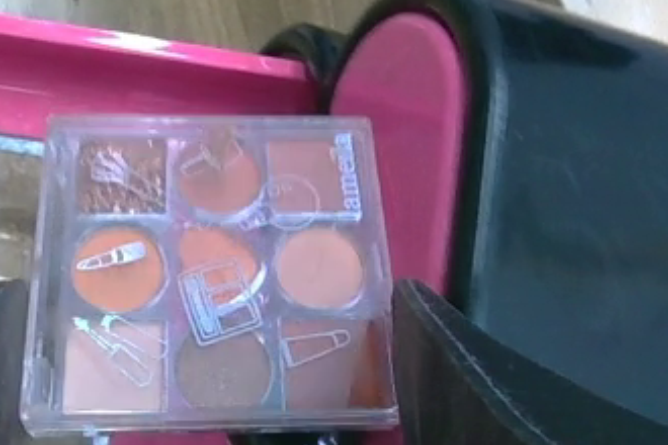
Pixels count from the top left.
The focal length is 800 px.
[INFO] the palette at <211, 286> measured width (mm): 66
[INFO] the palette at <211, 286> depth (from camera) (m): 0.149
